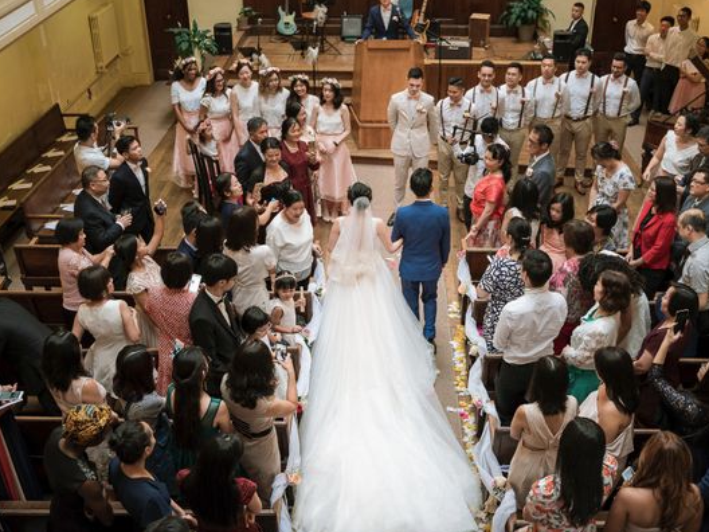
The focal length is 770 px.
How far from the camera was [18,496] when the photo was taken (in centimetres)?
430

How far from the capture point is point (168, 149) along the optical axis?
10239 mm

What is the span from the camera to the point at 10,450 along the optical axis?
4.19m

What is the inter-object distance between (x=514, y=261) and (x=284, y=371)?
1688 millimetres

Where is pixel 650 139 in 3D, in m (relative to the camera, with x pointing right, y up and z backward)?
(3.49, 1.49, -9.01)

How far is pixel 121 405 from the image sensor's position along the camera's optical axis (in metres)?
4.42

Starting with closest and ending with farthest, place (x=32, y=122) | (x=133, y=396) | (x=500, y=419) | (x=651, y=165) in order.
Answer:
(x=133, y=396)
(x=500, y=419)
(x=651, y=165)
(x=32, y=122)

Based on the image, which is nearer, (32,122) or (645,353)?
(645,353)

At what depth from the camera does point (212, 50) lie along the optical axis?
11284mm

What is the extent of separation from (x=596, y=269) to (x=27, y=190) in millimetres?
6237

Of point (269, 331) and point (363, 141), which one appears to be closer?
point (269, 331)

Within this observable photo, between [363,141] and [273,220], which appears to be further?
[363,141]

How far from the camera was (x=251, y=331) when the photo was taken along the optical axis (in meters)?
4.41

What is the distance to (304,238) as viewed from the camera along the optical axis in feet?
18.8

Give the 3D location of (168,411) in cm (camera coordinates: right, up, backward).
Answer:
(-91, -72, -384)

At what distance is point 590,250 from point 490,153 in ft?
5.15

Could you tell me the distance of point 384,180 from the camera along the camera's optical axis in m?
9.10

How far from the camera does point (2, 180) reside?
8.35m

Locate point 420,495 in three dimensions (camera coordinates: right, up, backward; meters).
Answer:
(0.39, -1.34, -4.53)

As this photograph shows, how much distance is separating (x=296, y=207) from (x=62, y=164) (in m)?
4.00

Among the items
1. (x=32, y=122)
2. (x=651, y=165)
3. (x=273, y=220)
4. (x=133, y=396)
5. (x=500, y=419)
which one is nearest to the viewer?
(x=133, y=396)

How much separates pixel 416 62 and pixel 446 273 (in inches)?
125

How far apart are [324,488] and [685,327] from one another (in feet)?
7.38
